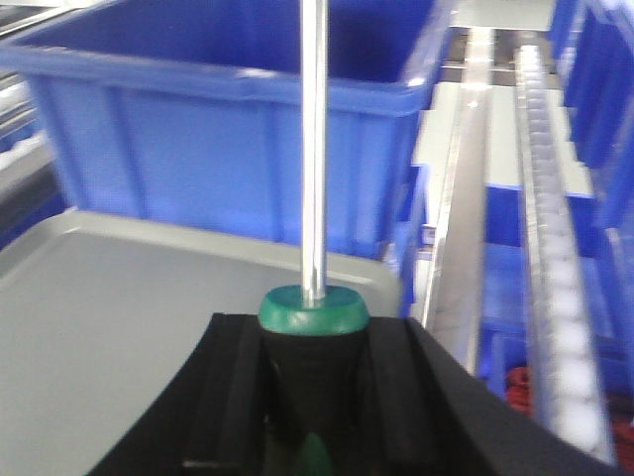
- Find the depth of the spot at column 13, row 416.
- 32.1 centimeters
- Which of these two is further from the camera: the spot at column 10, row 400, the spot at column 508, row 39?
- the spot at column 508, row 39
- Camera-to-spot at column 48, row 73 range?
- 39.7 centimeters
- Is the spot at column 408, row 326 out past 20 centimeters from the camera?
- nope
- How far is the spot at column 358, row 244 from me, looking through this camera?
- 42.0 centimeters
- How far from the spot at column 358, row 244 is the spot at column 508, row 39?
- 73.8 centimeters
- the depth at the spot at column 127, row 143?
- 42.7 centimeters
